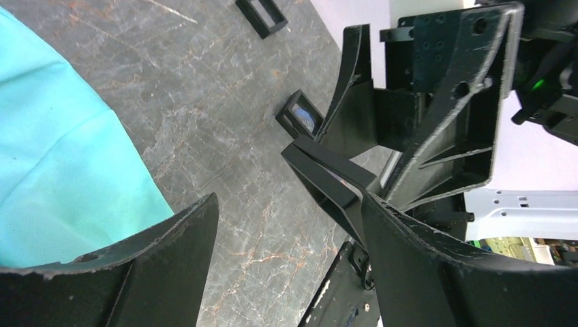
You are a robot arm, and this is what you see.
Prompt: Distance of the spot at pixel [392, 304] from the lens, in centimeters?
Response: Approx. 10.4 centimeters.

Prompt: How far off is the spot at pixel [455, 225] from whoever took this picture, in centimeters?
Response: Approx. 38.7 centimeters.

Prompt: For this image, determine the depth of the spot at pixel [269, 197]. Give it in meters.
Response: Approx. 0.369 meters.

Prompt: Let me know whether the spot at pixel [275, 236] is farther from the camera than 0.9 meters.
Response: No.

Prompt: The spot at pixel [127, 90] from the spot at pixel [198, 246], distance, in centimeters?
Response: Approx. 23.8 centimeters.

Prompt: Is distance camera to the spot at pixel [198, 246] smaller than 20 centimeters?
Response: Yes.

